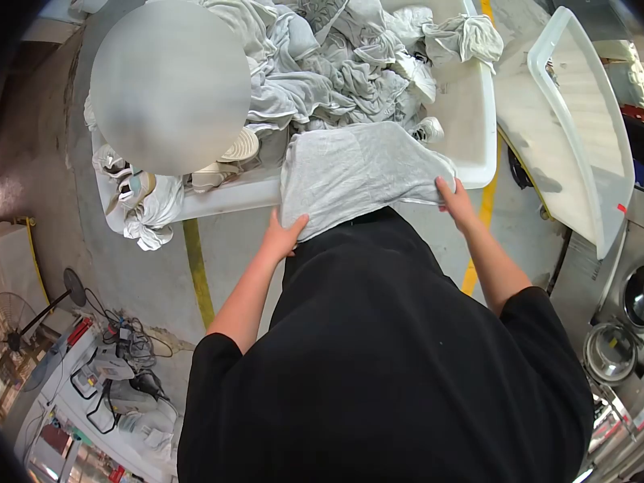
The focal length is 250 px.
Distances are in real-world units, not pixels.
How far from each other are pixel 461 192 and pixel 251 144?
55.1 centimetres

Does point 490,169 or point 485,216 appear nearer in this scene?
point 490,169

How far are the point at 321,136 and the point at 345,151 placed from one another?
0.226 ft

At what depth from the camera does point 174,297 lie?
5.242 ft

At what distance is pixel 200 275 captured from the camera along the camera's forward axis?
1.598 meters

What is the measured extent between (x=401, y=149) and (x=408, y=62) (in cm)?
48.0

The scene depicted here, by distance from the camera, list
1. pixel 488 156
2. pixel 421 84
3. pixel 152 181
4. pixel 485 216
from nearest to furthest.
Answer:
pixel 152 181 < pixel 488 156 < pixel 421 84 < pixel 485 216

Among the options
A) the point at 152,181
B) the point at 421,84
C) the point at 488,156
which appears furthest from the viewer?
the point at 421,84

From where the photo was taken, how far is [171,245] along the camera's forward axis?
1.478 metres

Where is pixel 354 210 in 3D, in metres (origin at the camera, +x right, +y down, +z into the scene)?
(0.081, -0.078, 0.611)

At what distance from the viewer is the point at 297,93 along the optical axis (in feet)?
2.106

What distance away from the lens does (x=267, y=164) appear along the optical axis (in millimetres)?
956

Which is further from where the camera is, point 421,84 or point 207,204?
point 421,84

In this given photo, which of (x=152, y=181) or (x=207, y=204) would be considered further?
(x=207, y=204)

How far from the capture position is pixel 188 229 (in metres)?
1.457

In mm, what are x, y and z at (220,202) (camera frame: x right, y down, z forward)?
(-291, -112, 666)

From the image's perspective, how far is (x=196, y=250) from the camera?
1.511m

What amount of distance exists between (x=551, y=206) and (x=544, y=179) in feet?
0.770

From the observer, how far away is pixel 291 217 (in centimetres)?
55.9

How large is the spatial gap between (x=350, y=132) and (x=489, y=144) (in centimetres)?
44.1

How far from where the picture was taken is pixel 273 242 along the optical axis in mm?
525

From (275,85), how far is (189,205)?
0.413 metres

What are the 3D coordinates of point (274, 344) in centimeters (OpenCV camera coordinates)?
(-6.4, 13.6, 30.7)
